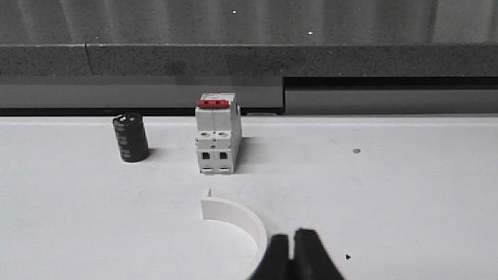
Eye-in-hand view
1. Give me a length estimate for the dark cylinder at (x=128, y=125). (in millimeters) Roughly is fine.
52 millimeters
